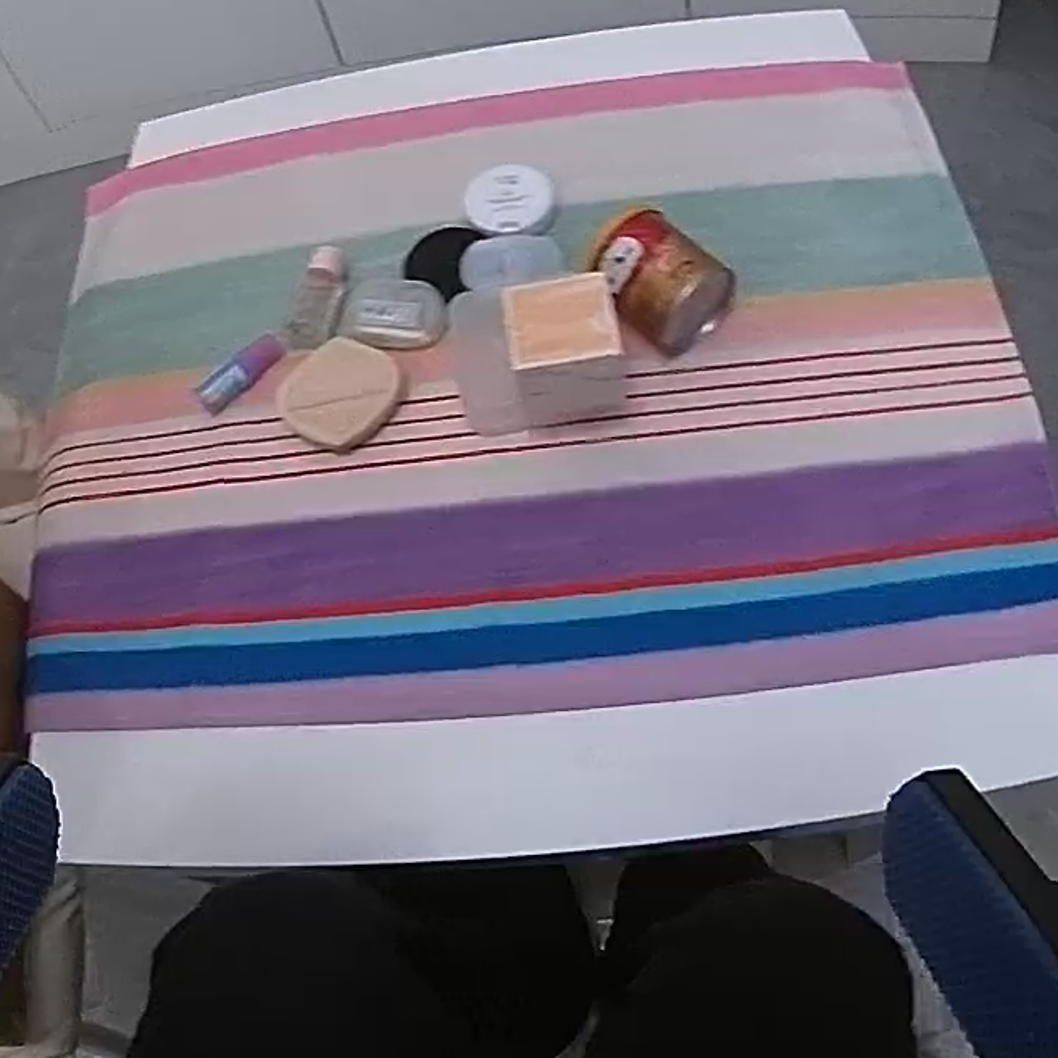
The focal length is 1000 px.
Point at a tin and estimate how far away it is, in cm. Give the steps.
Location: (668, 279)
Opposite edges: (596, 235), (715, 329)
Size in the image = √((715 - 596)² + (329 - 235)²) = 152 px
True size ≈ 8.0 cm
Distance from the camera = focal length · true size / size in the image = 1000 · 8.0 / 152 = 52.6 cm
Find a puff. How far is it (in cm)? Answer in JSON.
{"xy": [345, 397], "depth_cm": 55.2}
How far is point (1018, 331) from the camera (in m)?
0.98
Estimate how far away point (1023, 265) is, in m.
1.02
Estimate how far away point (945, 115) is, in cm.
114.3
